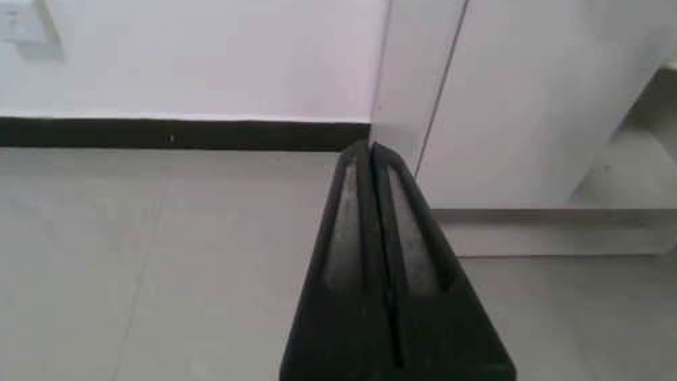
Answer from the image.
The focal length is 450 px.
<question>Which is closest to the camera between point (498, 186) and point (167, 99)?</question>
<answer>point (498, 186)</answer>
<question>Can you see whether point (6, 87) or point (555, 23) is farther from the camera?</question>
<answer>point (6, 87)</answer>
<question>How far does the camera sit from point (436, 174), in centimetres?</question>
<answer>roughly 49.4 centimeters</answer>
<question>How far is point (498, 186) located from point (552, 197), in centimetres?</question>
<answer>roughly 8.3 centimeters</answer>
<question>What's the z-distance of point (552, 197) from the camera, in centimetres?</question>
<answer>roughly 55.0 centimeters</answer>
